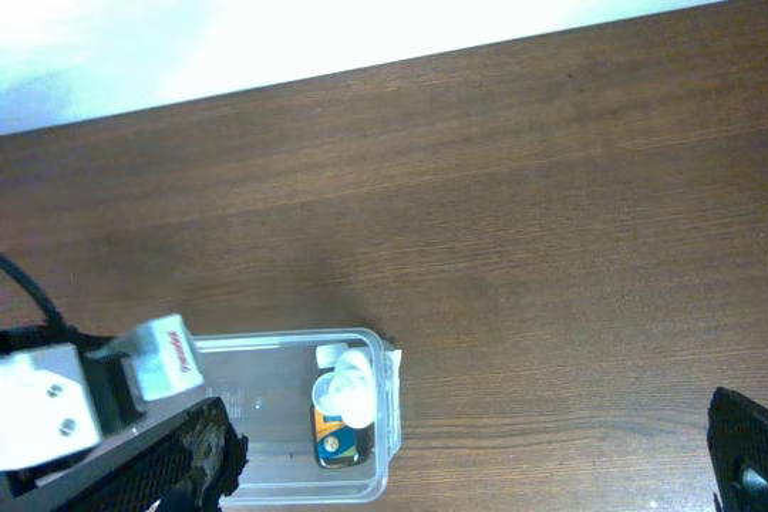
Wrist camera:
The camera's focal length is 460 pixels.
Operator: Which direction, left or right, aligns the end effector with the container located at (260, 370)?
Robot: left
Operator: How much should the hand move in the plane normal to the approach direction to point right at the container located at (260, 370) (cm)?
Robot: left 20.1cm and down 23.9cm
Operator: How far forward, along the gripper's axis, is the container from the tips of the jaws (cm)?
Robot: around 31.4cm
